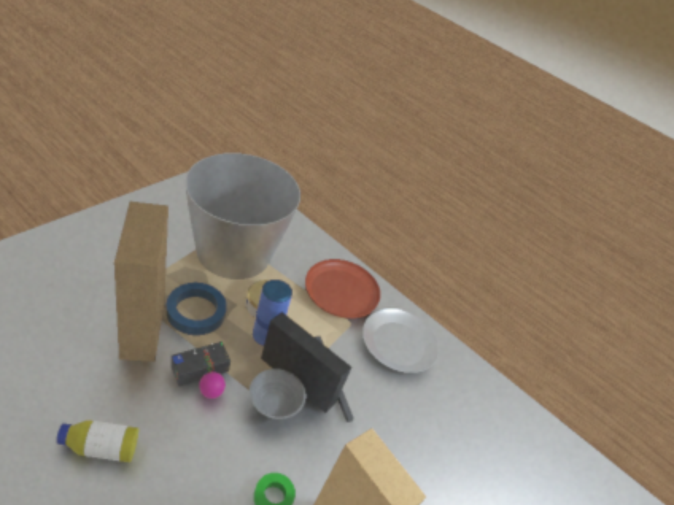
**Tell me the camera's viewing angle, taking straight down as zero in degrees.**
49

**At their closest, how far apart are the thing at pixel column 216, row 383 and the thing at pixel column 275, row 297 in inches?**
4.4

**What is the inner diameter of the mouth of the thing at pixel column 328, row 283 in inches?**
6.3

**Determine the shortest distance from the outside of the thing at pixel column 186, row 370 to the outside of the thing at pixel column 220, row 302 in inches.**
1.8

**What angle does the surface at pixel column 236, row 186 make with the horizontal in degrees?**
80

